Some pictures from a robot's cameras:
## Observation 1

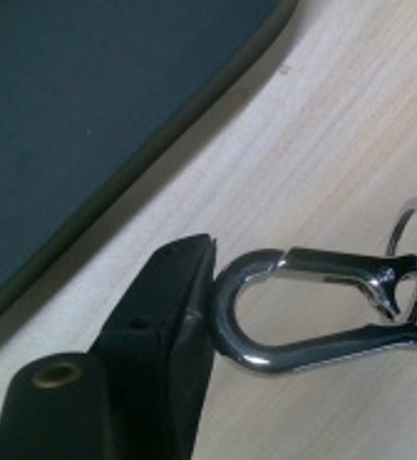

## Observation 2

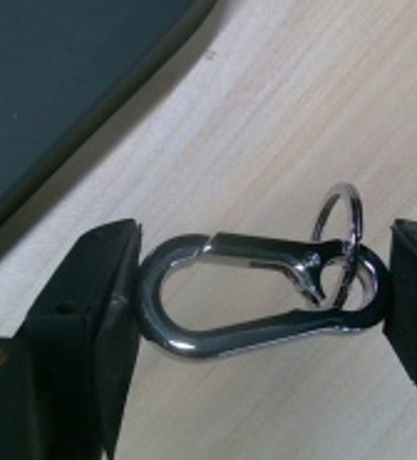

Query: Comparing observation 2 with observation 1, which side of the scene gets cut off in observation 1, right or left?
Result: right
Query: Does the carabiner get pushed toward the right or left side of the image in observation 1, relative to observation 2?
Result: right
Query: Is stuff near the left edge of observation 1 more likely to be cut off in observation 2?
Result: yes
